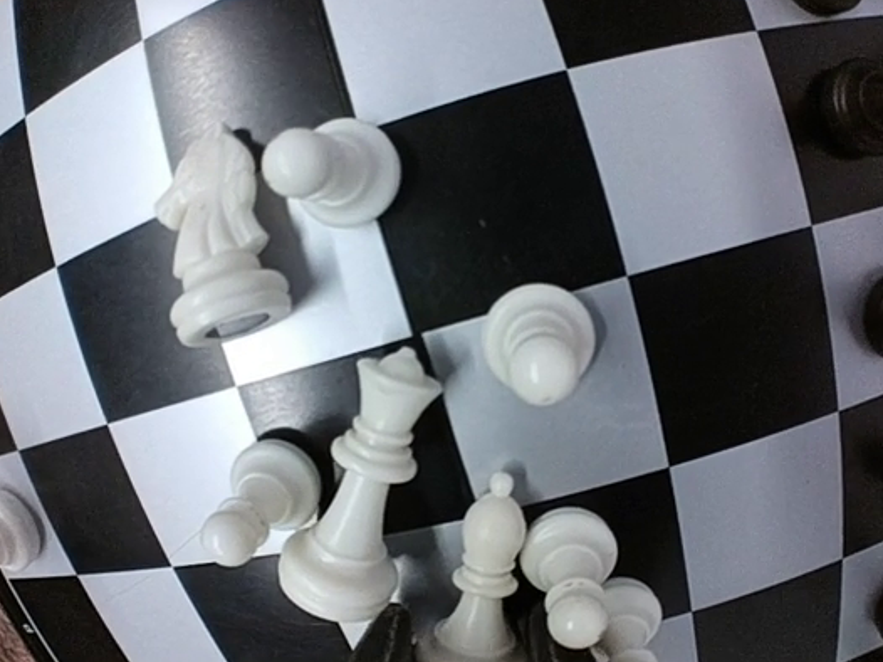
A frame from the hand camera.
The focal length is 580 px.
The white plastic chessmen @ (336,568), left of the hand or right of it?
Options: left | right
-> left
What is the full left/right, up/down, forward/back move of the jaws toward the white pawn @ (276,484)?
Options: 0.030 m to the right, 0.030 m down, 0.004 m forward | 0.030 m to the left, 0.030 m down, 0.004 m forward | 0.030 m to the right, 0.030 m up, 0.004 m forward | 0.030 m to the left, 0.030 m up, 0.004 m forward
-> 0.030 m to the left, 0.030 m up, 0.004 m forward
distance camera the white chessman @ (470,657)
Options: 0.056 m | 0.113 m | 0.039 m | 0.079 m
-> 0.079 m
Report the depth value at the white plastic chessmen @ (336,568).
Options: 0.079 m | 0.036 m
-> 0.079 m
